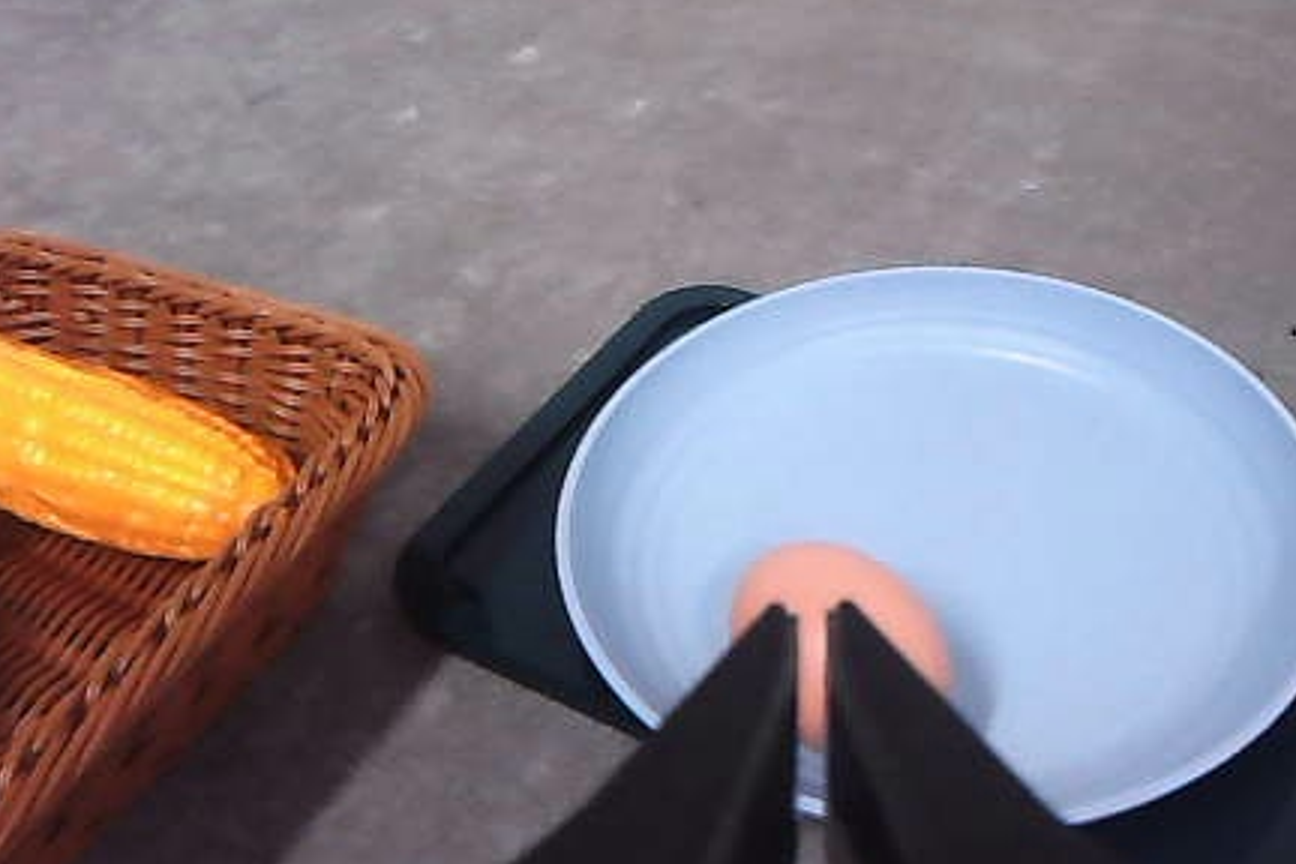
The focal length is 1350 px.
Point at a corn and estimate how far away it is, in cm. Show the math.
Position in the image: (82, 448)
Edges: (50, 527), (103, 368)
Size in pixels = √((103 − 50)² + (527 − 368)²) = 168 px
True size ≈ 4.5 cm
Distance from the camera = focal length × true size / size in pixels = 1350 × 4.5 / 168 = 36.2 cm
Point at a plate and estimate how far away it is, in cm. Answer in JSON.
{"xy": [1111, 514], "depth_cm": 37.5}
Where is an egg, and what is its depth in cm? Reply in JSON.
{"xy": [802, 577], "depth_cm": 31.4}
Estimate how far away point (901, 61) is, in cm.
62.9
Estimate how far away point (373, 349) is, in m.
0.366
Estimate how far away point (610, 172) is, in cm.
56.2
